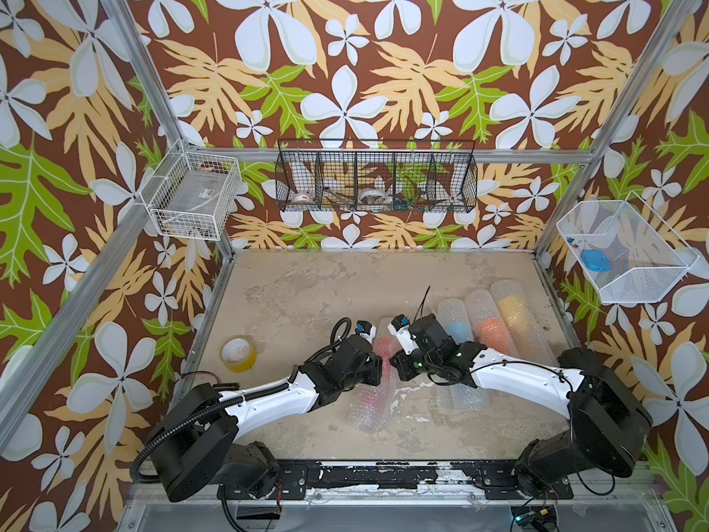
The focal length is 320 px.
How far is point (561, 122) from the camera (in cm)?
89.5
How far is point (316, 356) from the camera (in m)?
0.694
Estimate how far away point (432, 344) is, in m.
0.674
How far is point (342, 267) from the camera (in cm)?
118.2
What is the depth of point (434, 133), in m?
0.918
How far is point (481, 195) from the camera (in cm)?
109.0
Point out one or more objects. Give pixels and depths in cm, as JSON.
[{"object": "white wire basket", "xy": [188, 195], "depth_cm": 87.0}, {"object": "black wire basket", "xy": [333, 174], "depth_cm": 101.9}, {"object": "white tape roll in basket", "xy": [368, 196], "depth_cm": 98.7}, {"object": "blue object in basket", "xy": [598, 261], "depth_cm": 83.4}]
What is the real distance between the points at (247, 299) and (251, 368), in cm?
25.2
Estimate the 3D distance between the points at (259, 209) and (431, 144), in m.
0.604
